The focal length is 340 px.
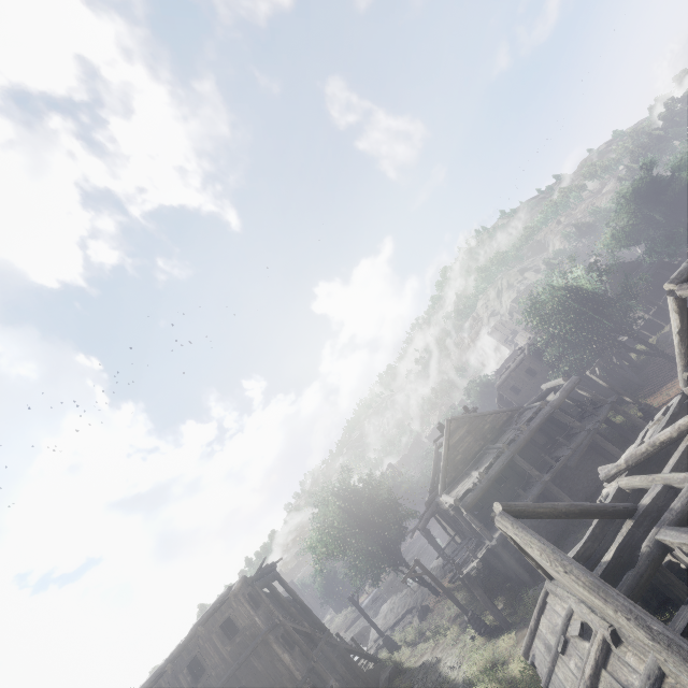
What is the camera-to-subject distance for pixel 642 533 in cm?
1005

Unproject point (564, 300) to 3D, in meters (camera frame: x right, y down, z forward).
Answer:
(18.89, -3.72, 29.42)

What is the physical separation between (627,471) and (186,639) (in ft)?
74.8

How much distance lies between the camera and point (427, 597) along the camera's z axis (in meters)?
33.2

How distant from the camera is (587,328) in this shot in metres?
28.5

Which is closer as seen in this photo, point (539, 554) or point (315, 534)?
point (539, 554)

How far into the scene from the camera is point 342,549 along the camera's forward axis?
94.7 ft

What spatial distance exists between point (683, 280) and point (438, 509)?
73.3 ft

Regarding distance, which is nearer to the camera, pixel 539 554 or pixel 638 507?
pixel 539 554

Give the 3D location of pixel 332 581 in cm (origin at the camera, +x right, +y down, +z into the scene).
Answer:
(-213, 4475, 6494)

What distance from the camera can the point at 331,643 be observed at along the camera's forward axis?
2264cm

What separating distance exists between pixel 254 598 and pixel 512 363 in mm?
28980

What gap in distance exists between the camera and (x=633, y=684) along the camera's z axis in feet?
22.5

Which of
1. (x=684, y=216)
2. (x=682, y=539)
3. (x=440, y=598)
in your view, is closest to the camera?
(x=682, y=539)

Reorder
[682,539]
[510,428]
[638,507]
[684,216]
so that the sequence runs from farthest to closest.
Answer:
1. [684,216]
2. [510,428]
3. [638,507]
4. [682,539]

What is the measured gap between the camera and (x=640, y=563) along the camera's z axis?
8672mm

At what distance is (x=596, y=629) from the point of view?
8.42m

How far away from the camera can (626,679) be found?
7.09m

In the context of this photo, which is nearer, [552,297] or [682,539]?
[682,539]

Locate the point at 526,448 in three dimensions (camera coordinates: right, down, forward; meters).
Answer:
(12.23, 7.04, 23.09)

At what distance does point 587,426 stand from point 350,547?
20596 mm

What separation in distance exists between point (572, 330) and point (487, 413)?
1142 cm

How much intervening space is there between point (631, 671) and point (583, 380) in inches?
1127
